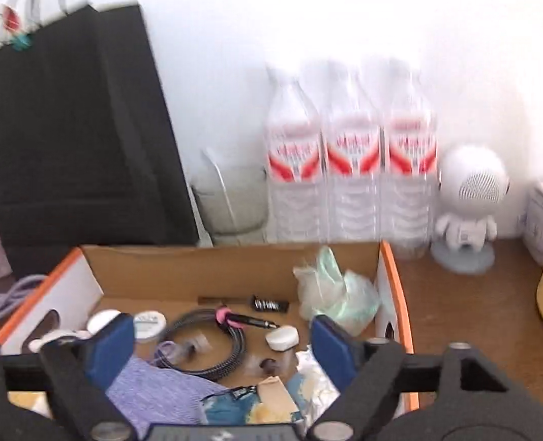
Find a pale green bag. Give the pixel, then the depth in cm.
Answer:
[339,292], 30.8 cm

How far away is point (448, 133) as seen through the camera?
39.7cm

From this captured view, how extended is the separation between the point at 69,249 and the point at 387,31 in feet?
1.455

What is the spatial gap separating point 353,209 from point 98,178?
0.271m

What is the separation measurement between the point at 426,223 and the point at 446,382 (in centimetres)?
36.4

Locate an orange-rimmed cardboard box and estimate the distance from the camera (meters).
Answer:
(393, 272), 0.292 meters

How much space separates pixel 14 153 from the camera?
0.366m

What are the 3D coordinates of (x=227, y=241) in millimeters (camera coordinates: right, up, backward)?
(-50, -23, -421)

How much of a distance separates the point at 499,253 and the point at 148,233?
1.365 ft

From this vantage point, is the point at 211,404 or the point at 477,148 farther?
the point at 477,148

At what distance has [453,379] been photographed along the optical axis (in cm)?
7.2

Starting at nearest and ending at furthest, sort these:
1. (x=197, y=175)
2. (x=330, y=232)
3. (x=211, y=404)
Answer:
(x=211, y=404) < (x=330, y=232) < (x=197, y=175)

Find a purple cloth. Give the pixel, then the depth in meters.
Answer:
(151, 389), 0.249 meters

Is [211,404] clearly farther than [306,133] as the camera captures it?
No

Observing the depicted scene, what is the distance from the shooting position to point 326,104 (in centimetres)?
37.8

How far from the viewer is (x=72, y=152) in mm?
351

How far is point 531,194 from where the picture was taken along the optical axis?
401 mm

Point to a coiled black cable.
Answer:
(207,336)

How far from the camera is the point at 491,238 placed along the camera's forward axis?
1.288ft

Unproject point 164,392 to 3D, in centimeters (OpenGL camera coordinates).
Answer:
(-7.6, -12.8, -25.2)

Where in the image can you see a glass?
(235, 201)

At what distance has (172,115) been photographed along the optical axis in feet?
1.423

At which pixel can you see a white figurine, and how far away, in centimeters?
[472,201], 35.9 centimeters
